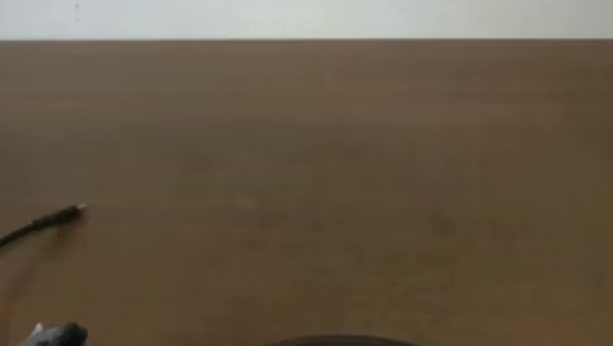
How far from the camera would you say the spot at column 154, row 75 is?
Approx. 605 mm.

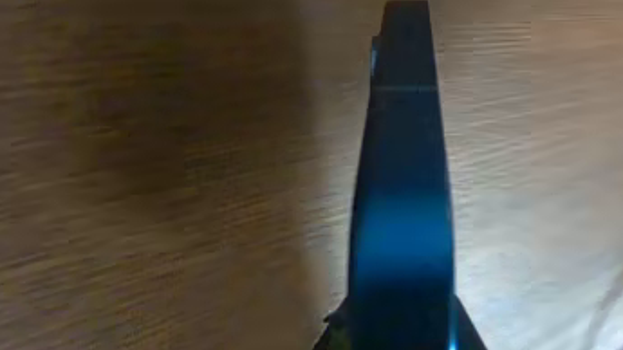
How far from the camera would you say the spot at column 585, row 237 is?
Approx. 217 mm.

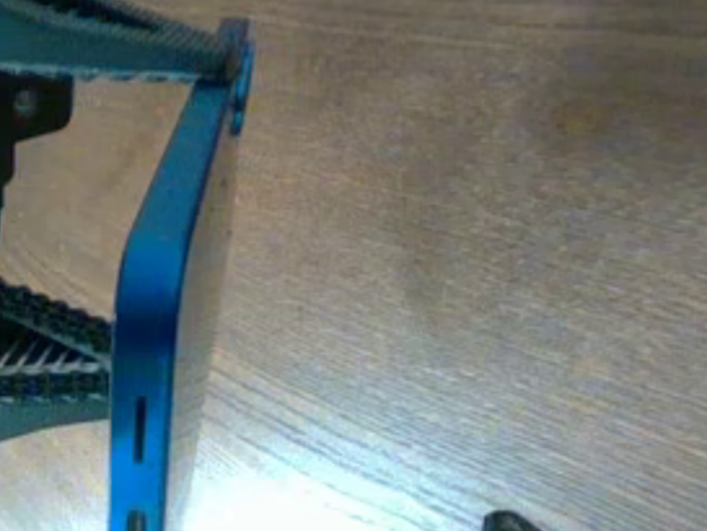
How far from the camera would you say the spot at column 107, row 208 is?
Approx. 442 mm.

